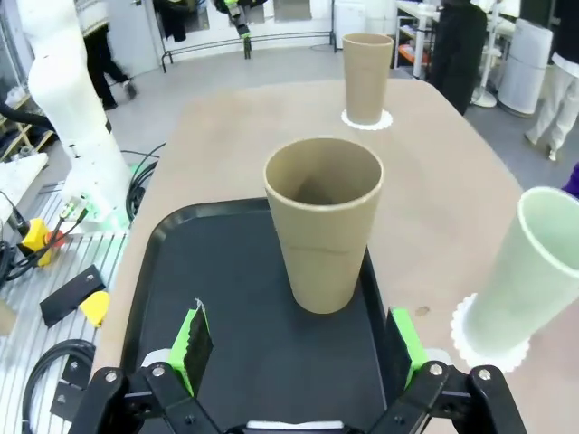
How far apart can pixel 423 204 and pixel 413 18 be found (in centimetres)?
293.1

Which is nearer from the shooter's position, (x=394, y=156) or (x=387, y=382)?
(x=387, y=382)

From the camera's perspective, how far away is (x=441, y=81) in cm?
186.0

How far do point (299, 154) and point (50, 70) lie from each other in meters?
0.456

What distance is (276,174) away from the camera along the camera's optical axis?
0.811 feet

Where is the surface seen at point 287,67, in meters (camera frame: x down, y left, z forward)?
(-1.582, 0.069, 3.011)

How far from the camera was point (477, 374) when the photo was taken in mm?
84

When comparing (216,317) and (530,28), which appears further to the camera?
(530,28)

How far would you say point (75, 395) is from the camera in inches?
14.62

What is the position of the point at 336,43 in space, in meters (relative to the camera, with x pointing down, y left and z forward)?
(-2.062, -0.473, 3.301)

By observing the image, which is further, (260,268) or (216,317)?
(260,268)

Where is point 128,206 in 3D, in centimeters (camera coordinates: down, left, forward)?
(-4.1, 34.9, 63.0)

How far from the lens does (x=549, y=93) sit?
1.710m

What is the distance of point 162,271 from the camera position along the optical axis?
0.365 meters

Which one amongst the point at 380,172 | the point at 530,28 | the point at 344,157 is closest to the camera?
the point at 380,172

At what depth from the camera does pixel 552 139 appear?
1793mm

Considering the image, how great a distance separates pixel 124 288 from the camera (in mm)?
351

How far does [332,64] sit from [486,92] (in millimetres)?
1517

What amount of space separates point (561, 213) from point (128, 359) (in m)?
0.419

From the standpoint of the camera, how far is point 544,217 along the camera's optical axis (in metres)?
0.212

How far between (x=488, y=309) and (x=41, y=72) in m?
0.663

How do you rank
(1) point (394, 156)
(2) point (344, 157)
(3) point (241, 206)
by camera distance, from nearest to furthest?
(2) point (344, 157) < (3) point (241, 206) < (1) point (394, 156)

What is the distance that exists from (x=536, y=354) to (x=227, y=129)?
59.3 cm
